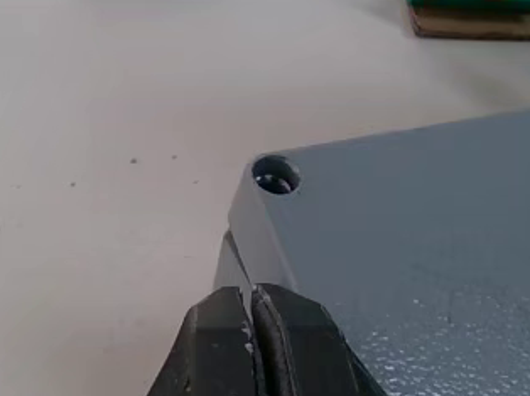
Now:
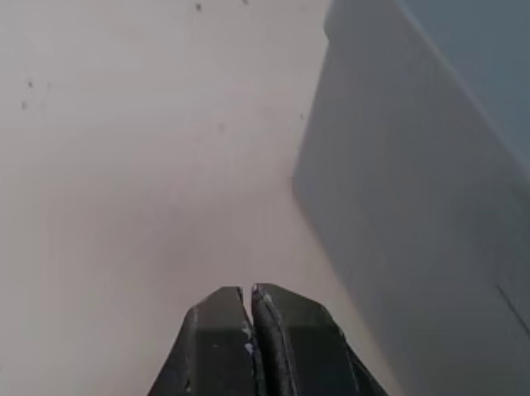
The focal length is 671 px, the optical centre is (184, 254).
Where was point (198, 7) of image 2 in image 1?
[132, 157]
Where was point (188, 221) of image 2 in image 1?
[113, 356]
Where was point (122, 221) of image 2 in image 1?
[55, 355]
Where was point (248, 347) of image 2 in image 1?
on the gripper
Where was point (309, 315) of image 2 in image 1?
on the gripper
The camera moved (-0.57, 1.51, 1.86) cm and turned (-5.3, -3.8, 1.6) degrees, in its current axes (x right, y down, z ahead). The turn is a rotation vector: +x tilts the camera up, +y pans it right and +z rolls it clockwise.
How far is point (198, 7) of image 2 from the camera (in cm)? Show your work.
Match in image 1: (132, 157)
Lens distortion: small
With the camera's turn undone = (132, 157) rotated by (5.3, 3.8, -1.6) degrees = (173, 94)
Parallax in y = 94 - 7 = 87 px
Pixels from centre = 94 - 254 = -160 px
Depth = (focal length * move down - pixels from centre * move ahead) / parallax = (671 * 1.51 - (-160) * 1.86) / 87 = (1013.21 - (-297.6)) / 87 = 1310.81 / 87 = 15.1 cm
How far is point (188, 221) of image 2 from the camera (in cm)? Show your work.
Match in image 1: (113, 356)
Lens distortion: small
With the camera's turn undone = (113, 356) rotated by (5.3, 3.8, -1.6) degrees = (160, 294)
Parallax in y = 294 - 221 = 73 px
Pixels from centre = 294 - 254 = 40 px
Depth = (focal length * move down - pixels from centre * move ahead) / parallax = (671 * 1.51 - 40 * 1.86) / 73 = (1013.21 - 74.4) / 73 = 938.81 / 73 = 12.9 cm
